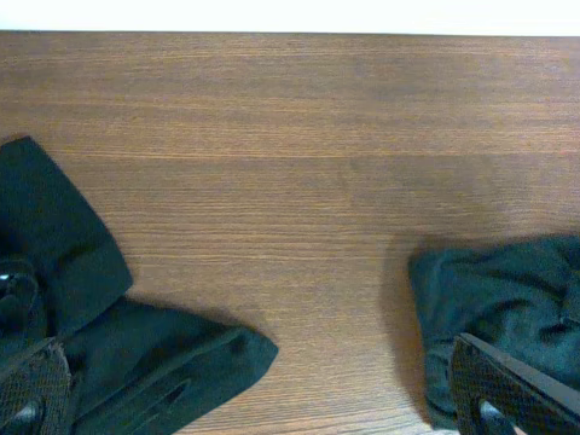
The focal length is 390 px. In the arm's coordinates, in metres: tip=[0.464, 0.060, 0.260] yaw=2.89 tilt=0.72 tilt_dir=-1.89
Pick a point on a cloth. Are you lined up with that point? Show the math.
Cloth: at (547, 302)
Where the gripper would land if lowered vertically: (242, 333)
Gap right in the picture: about 0.277 m
Gap up in the picture: about 0.028 m
Picture right, in the arm's axes = (cos(yaw), sin(yaw)) = (cos(2.89), sin(2.89)) = (-0.969, 0.249)
Picture up, in the arm's axes = (-sin(yaw), cos(yaw)) = (-0.249, -0.969)
Move = gap right * picture right + gap up * picture up = 0.277 * (-0.969, 0.249) + 0.028 * (-0.249, -0.969) = (-0.275, 0.042) m
Target = tip + move = (0.464, 0.060) + (-0.275, 0.042) = (0.189, 0.102) m
Length of the move = sqrt((-0.275)^2 + 0.042^2) = 0.278 m
Lined up (within 0.02 m)? 0.278 >= 0.02, so no
